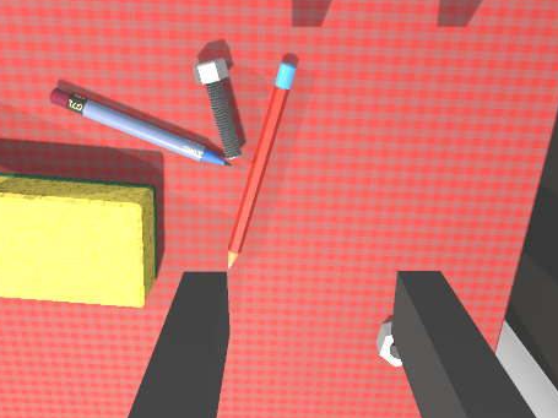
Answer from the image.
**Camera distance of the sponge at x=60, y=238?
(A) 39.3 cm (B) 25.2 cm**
(B) 25.2 cm

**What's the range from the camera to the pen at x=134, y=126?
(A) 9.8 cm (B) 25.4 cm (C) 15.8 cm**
(B) 25.4 cm

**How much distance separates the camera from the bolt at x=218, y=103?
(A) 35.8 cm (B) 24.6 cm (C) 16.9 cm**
(B) 24.6 cm

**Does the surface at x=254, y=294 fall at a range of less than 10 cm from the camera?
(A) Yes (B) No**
(B) No

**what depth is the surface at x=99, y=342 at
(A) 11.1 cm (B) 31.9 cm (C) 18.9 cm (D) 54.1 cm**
(B) 31.9 cm

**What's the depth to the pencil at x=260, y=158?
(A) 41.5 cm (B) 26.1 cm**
(B) 26.1 cm

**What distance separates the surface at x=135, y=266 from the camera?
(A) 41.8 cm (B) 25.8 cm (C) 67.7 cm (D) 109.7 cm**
(B) 25.8 cm

